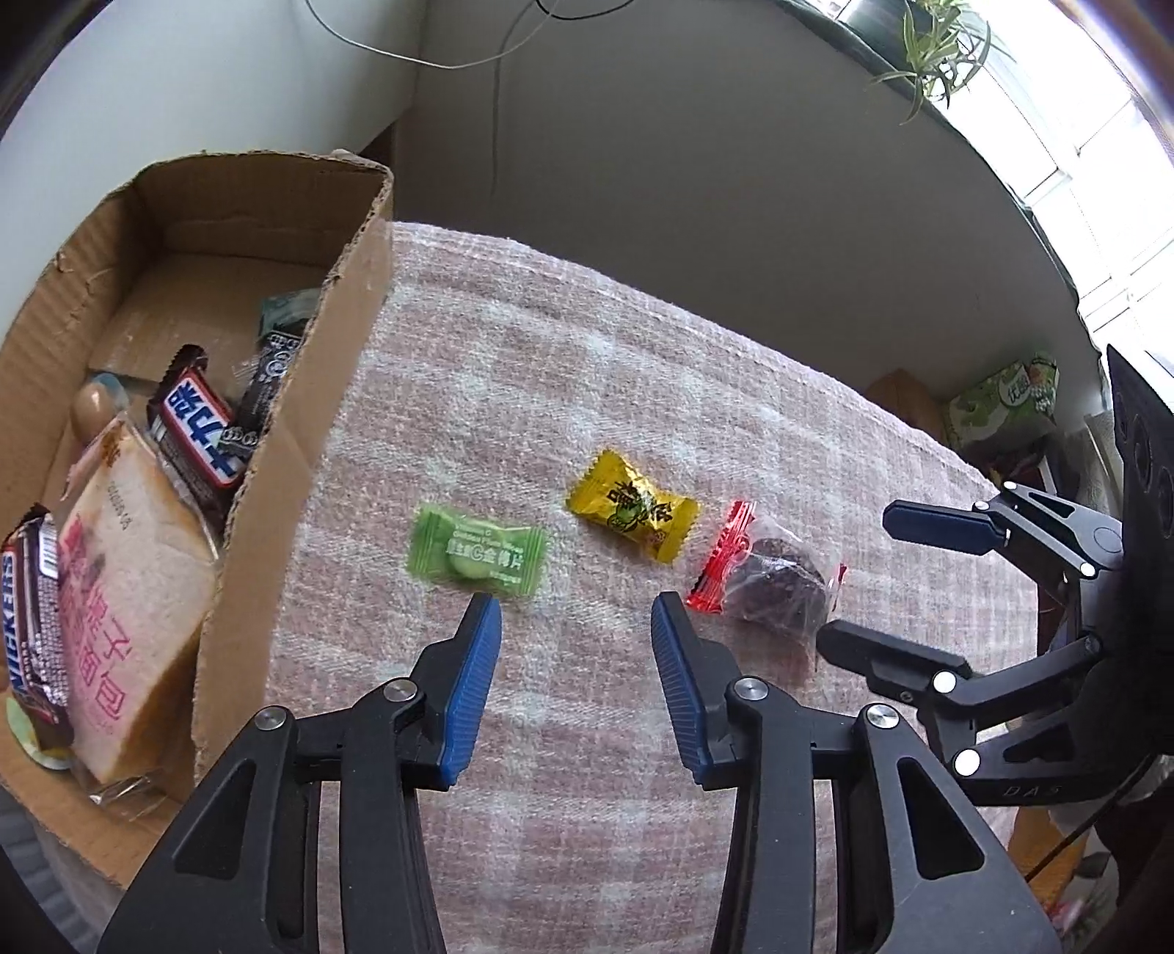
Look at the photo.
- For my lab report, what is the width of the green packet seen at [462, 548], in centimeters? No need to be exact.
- 2 centimeters
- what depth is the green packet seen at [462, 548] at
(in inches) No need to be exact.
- 6 inches
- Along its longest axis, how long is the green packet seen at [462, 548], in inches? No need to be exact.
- 2 inches
